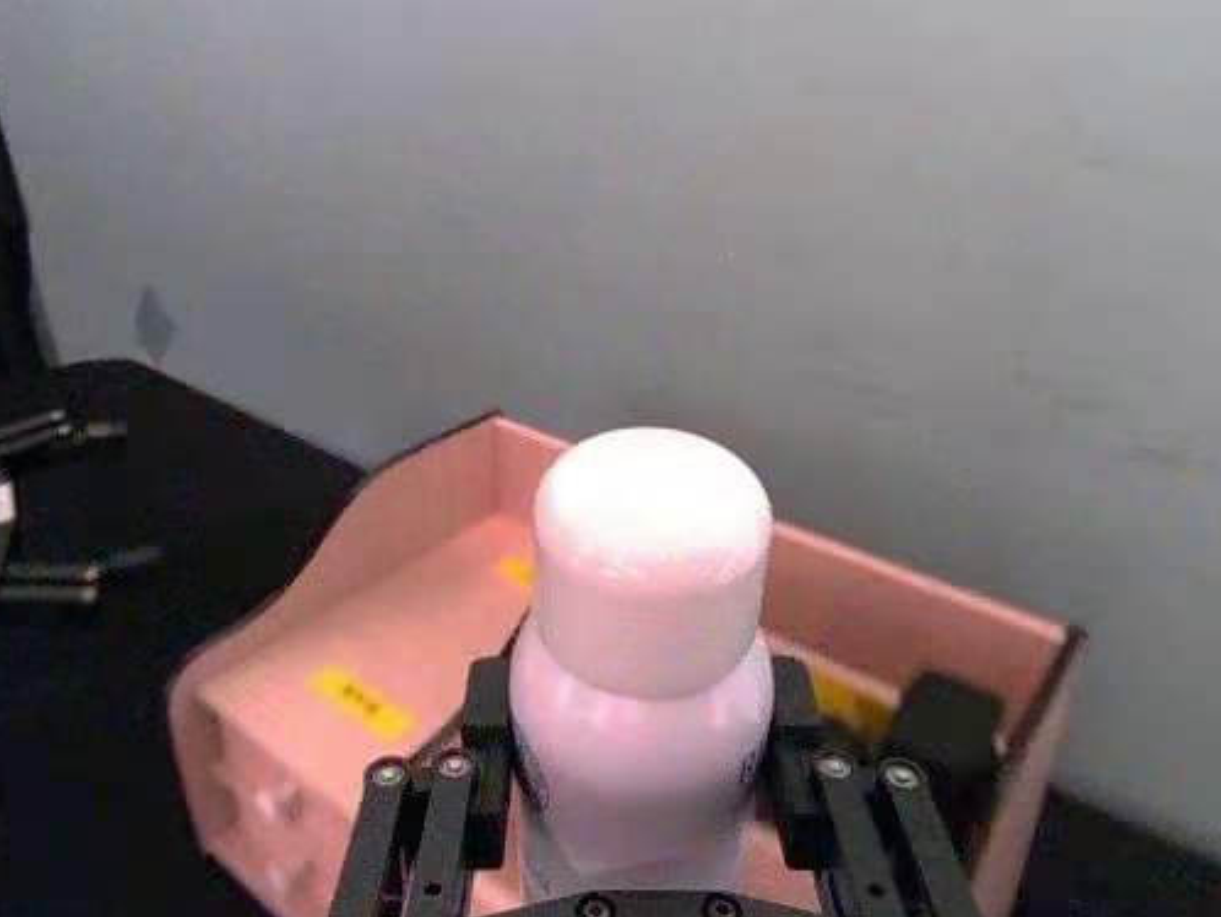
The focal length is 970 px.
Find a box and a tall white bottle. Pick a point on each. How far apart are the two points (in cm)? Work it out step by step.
Box: pixel (344, 673), depth: about 38.5 cm
Tall white bottle: pixel (638, 660), depth: about 12.7 cm
Gap in the image plane: about 13.0 cm
Depth gap = 38.5 - 12.7 = 25.8 cm
Distance = sqrt(gap in the image plane^2 + depth gap^2) = sqrt(13.0^2 + 25.8^2) = 28.9 cm
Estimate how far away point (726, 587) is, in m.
0.123
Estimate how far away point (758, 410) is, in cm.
49.0
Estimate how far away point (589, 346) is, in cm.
54.6
